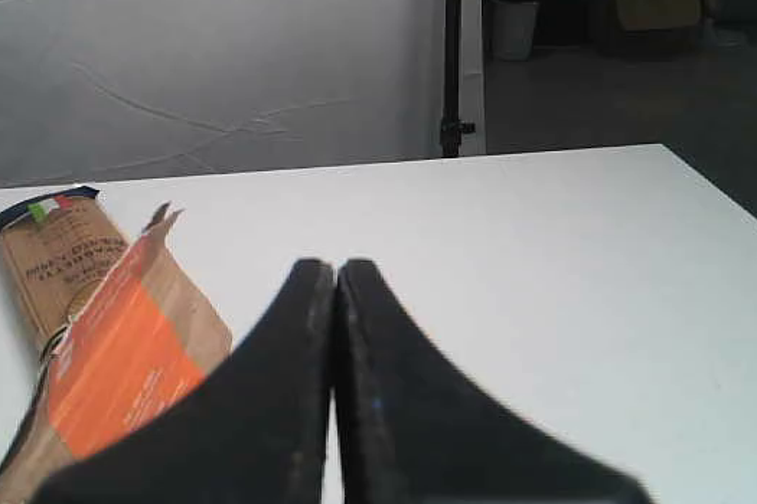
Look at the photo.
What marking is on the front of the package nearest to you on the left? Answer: It has a large orange panel with small pale lettering on it.
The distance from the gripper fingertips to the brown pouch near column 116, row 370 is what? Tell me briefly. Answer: 11.8 centimeters away.
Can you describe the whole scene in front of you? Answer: I see a white table with two brown packages at its left side, one of them labelled as spaghetti and the other with a big orange area. The rest of the tabletop looks clear, with my dark gripper fingers reaching in from the bottom. Behind the table are a pale grey sheet or panel, a black pole and a darker area of floor with some containers.
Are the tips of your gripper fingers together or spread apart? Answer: Together, almost touching
